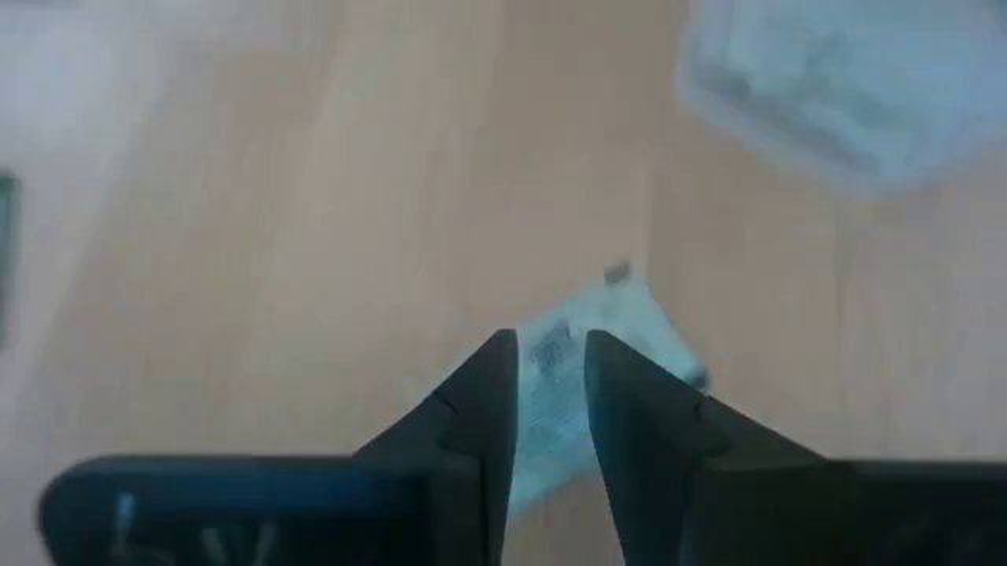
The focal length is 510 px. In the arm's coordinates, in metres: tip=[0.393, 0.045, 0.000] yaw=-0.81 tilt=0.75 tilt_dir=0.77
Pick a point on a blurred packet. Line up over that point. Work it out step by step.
Blurred packet: at (553, 403)
Spot straight below the gripper: (548, 375)
Gap right in the image ≈ 0.001 m
Gap up in the image ≈ -0.006 m
Image right, in the arm's axes = (cos(yaw), sin(yaw)) = (cos(-0.81), sin(-0.81)) = (0.689, -0.724)
Image up, in the arm's axes = (-sin(yaw), cos(yaw)) = (0.724, 0.689)
Move = gap right × image right + gap up × image up = 0.001 × (0.689, -0.724) + (-0.006) × (0.724, 0.689) = (-0.004, -0.005) m
New position = tip + move = (0.393, 0.045) + (-0.004, -0.005) = (0.389, 0.040) m
Length of the move = √((-0.004)² + (-0.005)²) = 0.006 m
Lined up to begin with (within 0.02 m)? 0.006 < 0.02, so yes
